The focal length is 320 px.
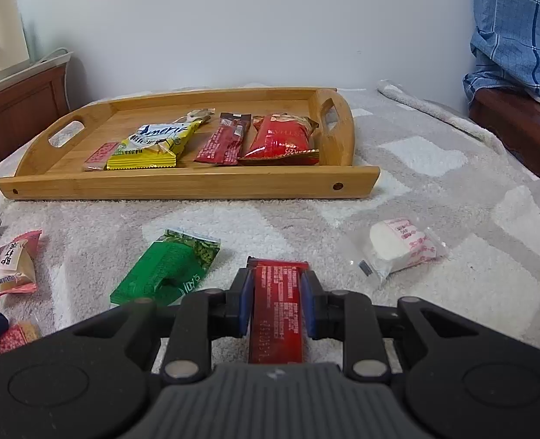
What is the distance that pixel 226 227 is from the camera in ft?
0.77

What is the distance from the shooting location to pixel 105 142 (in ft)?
1.16

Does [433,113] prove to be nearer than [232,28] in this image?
Yes

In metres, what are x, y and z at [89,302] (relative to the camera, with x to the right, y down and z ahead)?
(-0.119, 0.056, 0.185)

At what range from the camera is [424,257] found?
19.2 centimetres

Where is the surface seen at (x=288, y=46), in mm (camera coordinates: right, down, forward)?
(38, -363, 611)

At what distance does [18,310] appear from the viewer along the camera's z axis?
0.17 meters

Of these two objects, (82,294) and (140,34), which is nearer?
(82,294)

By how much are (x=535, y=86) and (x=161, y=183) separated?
665 millimetres

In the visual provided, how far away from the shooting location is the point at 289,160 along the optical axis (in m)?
0.25

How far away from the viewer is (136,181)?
24.7 centimetres

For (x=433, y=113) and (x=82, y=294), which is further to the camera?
(x=433, y=113)

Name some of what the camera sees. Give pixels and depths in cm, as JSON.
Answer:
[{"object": "white wrapped sweet", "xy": [398, 249], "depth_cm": 18.6}, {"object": "dark red snack bar", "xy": [278, 269], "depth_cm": 14.6}]

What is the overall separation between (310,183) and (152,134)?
0.17 meters

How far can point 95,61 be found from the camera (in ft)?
2.17

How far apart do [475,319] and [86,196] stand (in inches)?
12.51

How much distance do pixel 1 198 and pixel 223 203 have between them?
0.28 m

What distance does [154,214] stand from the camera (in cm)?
24.8
